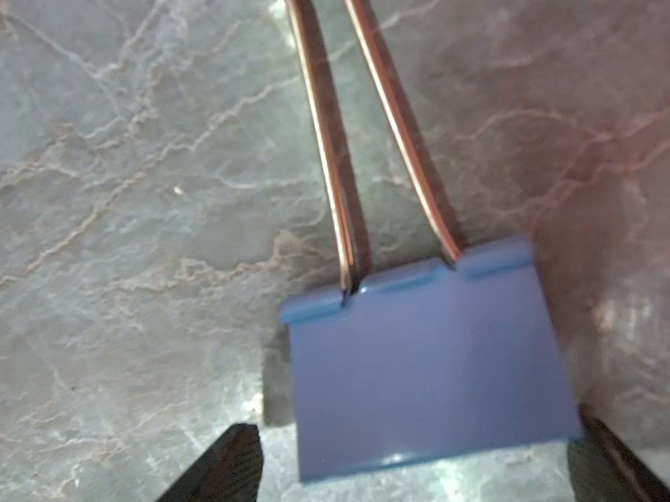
Comparing the spot at pixel 645,327 with the spot at pixel 38,309, the object at greater depth is the spot at pixel 38,309.
As the crow flies, the spot at pixel 521,198 to the spot at pixel 38,309 is 116 mm.
Seen from the camera, the spot at pixel 550,71 lies at a depth of 67 mm.
The spot at pixel 521,198 and the spot at pixel 197,405 differ in depth, and the closer of them is the spot at pixel 521,198.
Measured point to point, the spot at pixel 645,327 and the spot at pixel 576,113 are 46 mm apart.
As far as I can tell, the spot at pixel 504,81 is 70 mm from the camera.
The spot at pixel 576,113 sits 69 mm from the camera.
